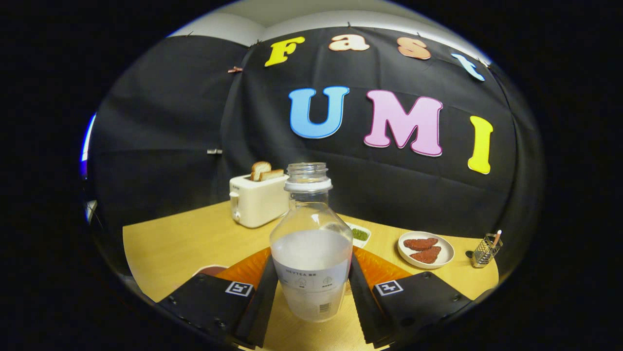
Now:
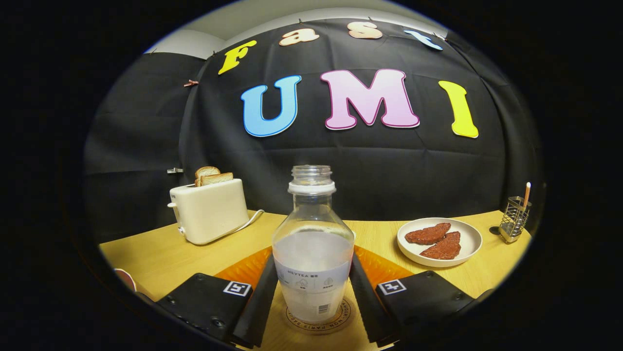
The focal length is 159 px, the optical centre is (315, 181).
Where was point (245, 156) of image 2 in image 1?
[287, 151]
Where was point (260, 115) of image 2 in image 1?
[307, 117]
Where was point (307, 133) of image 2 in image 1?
[347, 143]
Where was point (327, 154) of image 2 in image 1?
[359, 164]
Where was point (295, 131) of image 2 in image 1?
[336, 139]
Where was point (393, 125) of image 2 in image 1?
[419, 151]
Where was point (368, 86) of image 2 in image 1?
[407, 111]
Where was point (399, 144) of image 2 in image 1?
[420, 168]
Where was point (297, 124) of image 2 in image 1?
[340, 133]
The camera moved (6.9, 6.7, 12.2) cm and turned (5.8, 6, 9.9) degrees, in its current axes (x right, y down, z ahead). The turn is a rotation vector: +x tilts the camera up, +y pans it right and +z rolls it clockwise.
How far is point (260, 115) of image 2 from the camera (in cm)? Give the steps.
Same point in image 1: (307, 117)
Lens distortion: too large to triangulate
Depth ≈ 58.8 cm
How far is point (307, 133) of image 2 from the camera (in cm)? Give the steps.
Same point in image 1: (347, 143)
Lens distortion: too large to triangulate
Depth ≈ 54.0 cm
